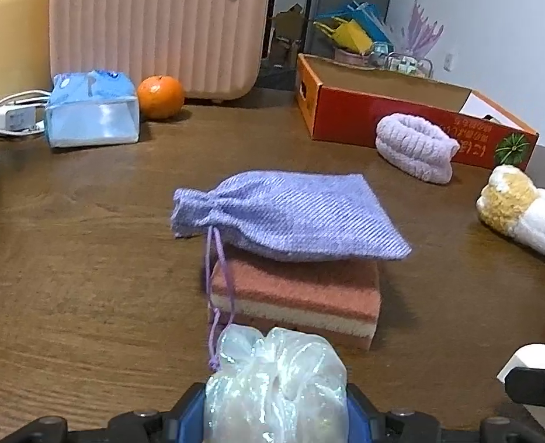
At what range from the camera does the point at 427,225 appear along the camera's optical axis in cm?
39.1

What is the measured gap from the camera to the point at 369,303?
24.1 cm

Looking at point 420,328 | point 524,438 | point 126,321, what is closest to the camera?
point 524,438

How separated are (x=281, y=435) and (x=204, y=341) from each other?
12.9cm

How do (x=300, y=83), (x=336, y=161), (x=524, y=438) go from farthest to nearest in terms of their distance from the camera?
(x=300, y=83)
(x=336, y=161)
(x=524, y=438)

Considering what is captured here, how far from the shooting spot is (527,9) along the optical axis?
4.076ft

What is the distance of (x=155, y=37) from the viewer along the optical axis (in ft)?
1.785

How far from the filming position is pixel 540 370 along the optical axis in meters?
0.167

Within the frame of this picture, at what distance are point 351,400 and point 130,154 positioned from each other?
386 mm

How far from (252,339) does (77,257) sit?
0.651 feet

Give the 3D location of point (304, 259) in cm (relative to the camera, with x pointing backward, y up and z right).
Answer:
(-24.4, -2.1, 1.8)

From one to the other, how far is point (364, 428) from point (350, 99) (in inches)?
17.84

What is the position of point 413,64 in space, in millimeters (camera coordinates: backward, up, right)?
(-1953, 779, 672)

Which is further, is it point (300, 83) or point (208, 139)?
point (300, 83)

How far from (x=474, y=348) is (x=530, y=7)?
1.514 meters

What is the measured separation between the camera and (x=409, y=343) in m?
0.258

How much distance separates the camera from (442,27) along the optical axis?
1955 mm

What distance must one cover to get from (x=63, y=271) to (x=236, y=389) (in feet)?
0.660

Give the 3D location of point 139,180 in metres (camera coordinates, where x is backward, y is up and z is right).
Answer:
(-0.396, 0.040, -0.123)

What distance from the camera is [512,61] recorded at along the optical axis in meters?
1.364

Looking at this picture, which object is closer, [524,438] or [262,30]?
[524,438]

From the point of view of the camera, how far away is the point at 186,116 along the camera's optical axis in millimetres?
562

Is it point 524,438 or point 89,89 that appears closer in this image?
point 524,438
